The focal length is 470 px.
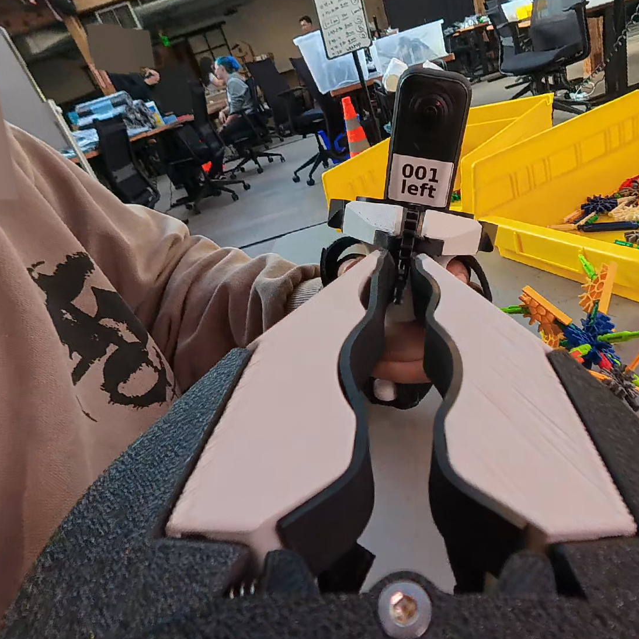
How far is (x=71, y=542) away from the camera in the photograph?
7.0 cm

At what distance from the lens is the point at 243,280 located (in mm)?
403

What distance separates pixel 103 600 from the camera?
63 mm

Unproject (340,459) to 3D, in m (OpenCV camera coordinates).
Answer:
(0.004, 0.022, 0.074)

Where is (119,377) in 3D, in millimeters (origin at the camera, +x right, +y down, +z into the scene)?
(-126, 37, 346)

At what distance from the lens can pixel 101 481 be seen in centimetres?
7.9

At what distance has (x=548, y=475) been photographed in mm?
66

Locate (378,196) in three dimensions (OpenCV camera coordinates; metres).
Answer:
(0.094, -0.183, 0.680)

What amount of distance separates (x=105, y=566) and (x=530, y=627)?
52mm

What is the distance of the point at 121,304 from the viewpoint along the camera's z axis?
37.9 centimetres

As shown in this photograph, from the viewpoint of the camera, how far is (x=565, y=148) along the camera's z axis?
1.506 ft

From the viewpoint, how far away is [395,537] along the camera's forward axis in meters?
0.251

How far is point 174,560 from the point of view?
66mm
